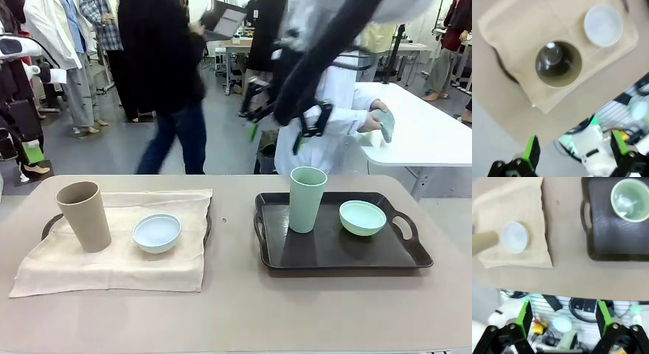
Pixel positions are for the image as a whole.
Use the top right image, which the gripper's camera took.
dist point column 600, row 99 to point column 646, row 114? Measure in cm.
42.8 cm
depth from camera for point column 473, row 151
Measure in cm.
136.8 cm
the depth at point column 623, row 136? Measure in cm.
65.5 cm
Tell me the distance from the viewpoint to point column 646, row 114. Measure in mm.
663 mm
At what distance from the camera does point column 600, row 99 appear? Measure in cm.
46.1 cm
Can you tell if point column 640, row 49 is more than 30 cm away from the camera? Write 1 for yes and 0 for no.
1
